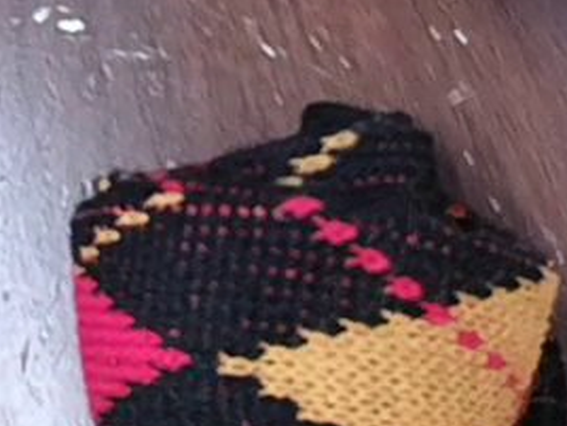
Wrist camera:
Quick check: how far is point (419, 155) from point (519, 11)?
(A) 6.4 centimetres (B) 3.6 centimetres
(A)
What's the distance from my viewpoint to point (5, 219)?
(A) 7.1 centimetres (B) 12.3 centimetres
(B)
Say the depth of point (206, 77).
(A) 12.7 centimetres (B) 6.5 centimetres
(A)
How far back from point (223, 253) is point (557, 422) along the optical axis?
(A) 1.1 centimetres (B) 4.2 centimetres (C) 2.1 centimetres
(B)
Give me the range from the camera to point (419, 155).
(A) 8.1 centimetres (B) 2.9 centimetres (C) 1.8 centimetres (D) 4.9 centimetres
(A)
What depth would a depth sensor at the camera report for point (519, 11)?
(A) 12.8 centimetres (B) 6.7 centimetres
(A)
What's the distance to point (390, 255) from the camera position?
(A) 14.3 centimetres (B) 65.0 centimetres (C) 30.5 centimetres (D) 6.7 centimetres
(D)
